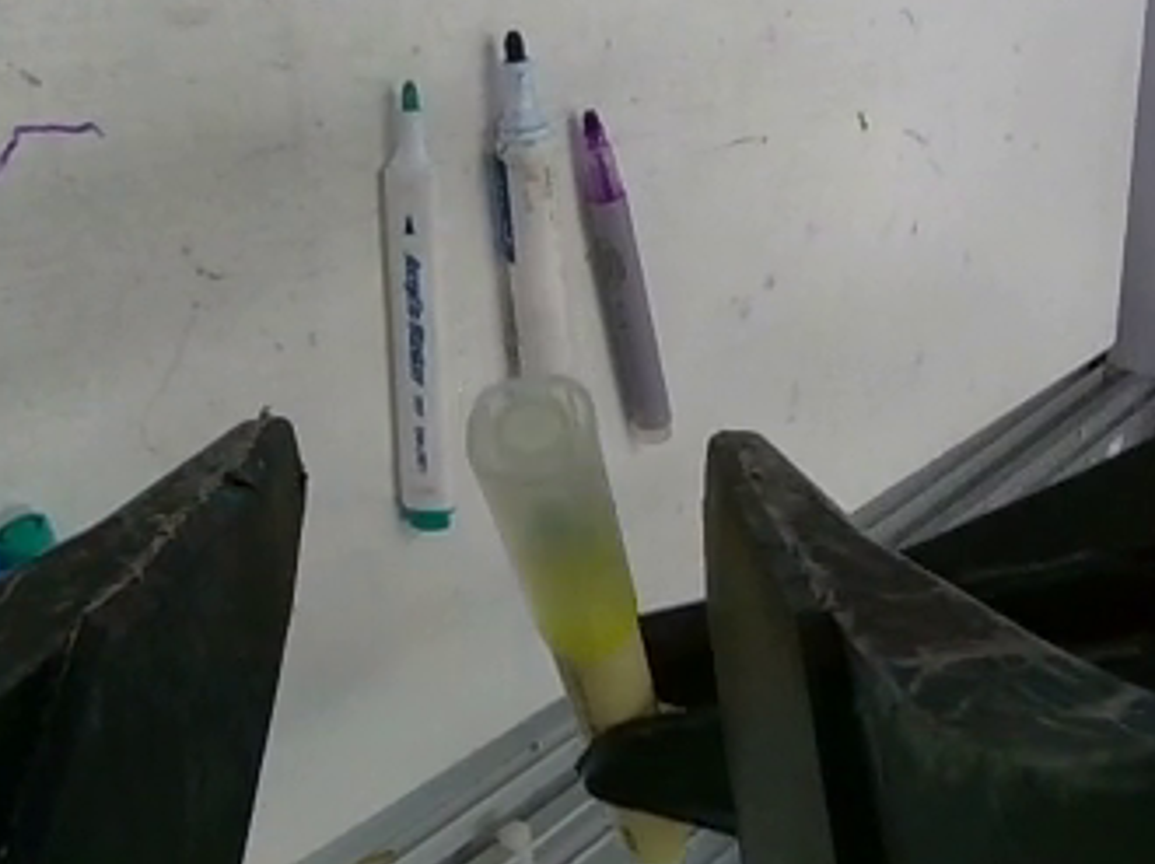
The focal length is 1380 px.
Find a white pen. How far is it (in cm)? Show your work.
Position in the image: (407, 183)
Opposite edges: (402, 82), (428, 529)
Span in the image = sqrt((428 - 402)**2 + (529 - 82)**2) = 448 px
True span ~ 11.1 cm
Depth = focal length * true span / span in the image = 1380 * 11.1 / 448 = 34.2 cm
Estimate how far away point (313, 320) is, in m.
0.316
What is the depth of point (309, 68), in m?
0.303
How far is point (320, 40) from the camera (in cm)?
30.3
